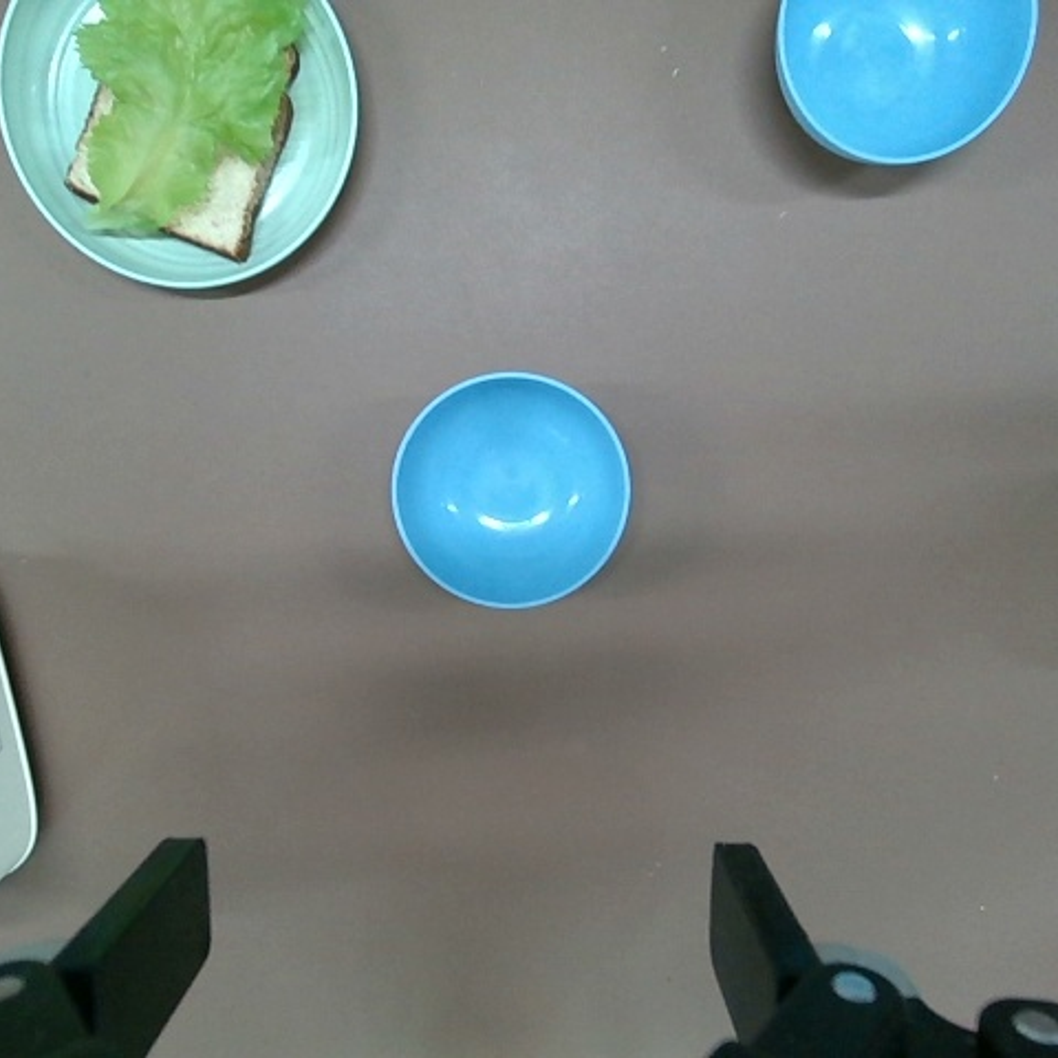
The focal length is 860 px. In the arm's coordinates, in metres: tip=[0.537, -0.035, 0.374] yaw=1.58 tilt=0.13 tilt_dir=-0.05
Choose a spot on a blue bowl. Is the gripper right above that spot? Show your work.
Blue bowl: at (508, 468)
Going straight down, the gripper lands at: (505, 511)
Gap right in the image ≈ 0.002 m
Gap up in the image ≈ 0.026 m
Image right, in the arm's axes = (cos(yaw), sin(yaw)) = (cos(1.58), sin(1.58)) = (-0.009, 1.000)
Image up, in the arm's axes = (-sin(yaw), cos(yaw)) = (-1.000, -0.009)
Move = gap right · image right + gap up · image up = 0.002 · (-0.009, 1.000) + 0.026 · (-1.000, -0.009) = (-0.026, 0.002) m
Target = tip + move = (0.537, -0.035) + (-0.026, 0.002) = (0.511, -0.033) m
Distance to move = √((-0.026)² + 0.002²) = 0.026 m
Lined up (within 0.02 m)? 0.026 ≥ 0.02, so no
